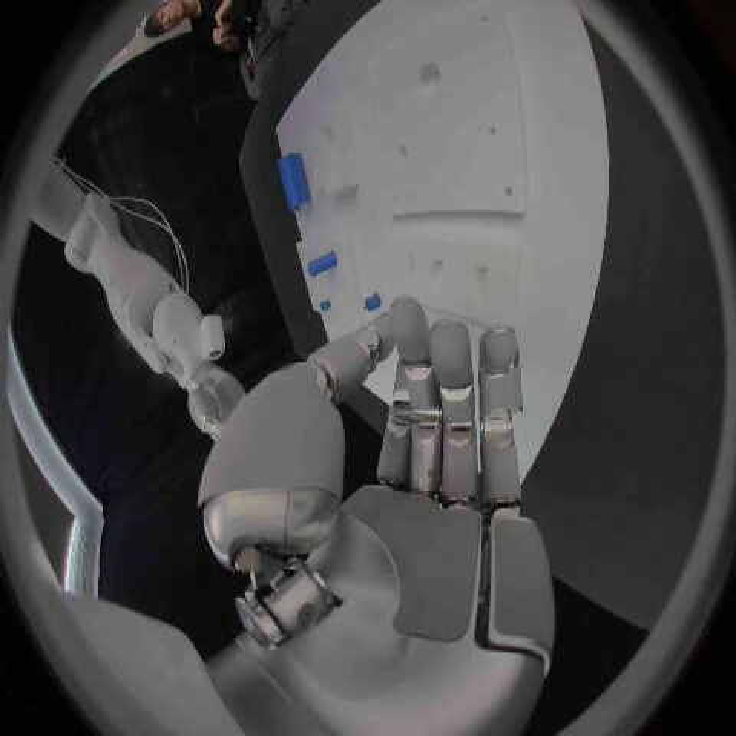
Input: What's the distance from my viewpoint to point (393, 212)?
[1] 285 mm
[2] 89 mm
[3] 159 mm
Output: 3
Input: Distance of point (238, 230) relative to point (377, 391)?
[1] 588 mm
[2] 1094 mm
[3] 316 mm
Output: 1
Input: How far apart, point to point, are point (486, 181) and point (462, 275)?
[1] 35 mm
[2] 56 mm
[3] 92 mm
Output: 2
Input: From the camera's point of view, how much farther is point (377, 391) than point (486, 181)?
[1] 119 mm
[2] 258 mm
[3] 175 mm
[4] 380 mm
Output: 2
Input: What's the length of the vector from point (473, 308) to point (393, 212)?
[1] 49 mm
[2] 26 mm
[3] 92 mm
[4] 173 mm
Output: 3
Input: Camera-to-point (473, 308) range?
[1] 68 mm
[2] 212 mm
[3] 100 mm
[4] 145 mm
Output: 4
